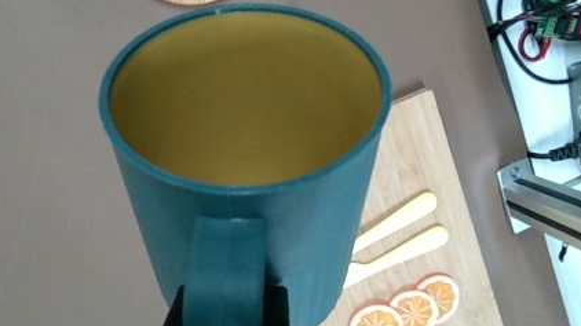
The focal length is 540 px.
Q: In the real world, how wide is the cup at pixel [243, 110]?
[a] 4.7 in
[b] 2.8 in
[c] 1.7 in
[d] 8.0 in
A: [b] 2.8 in
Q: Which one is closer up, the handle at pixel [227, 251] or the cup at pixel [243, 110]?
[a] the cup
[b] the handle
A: [b] the handle
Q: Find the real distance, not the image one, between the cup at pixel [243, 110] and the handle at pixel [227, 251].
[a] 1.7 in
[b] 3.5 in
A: [b] 3.5 in
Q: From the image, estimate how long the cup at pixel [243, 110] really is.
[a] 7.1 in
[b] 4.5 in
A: [b] 4.5 in
